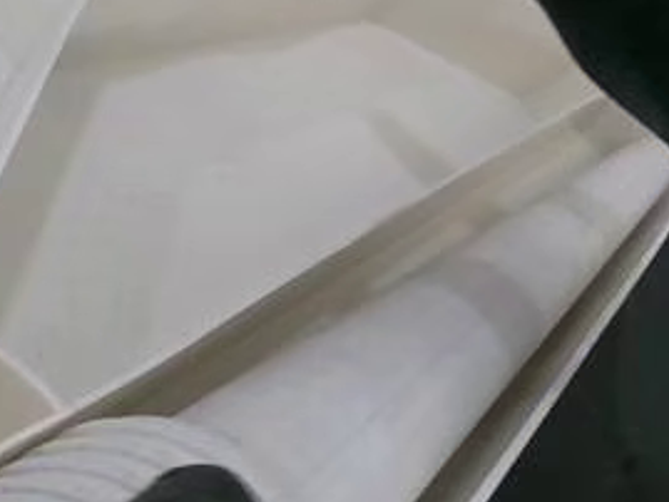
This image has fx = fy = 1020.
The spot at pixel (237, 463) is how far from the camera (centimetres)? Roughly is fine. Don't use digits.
Twelve centimetres.
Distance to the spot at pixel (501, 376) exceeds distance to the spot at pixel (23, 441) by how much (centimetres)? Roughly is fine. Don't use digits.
Eight centimetres.
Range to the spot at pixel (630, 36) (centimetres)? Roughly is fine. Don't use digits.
Thirteen centimetres.
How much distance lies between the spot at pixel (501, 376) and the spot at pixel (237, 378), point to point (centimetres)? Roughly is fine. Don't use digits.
Seven centimetres.
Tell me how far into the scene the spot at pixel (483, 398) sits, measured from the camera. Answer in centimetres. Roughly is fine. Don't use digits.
Eighteen centimetres.
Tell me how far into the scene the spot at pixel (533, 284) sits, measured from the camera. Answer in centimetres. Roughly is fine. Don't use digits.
Twenty-two centimetres.
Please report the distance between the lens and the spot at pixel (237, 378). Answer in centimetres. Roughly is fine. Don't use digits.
Fifteen centimetres.
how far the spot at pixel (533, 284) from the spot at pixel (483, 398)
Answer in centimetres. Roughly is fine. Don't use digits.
Four centimetres.
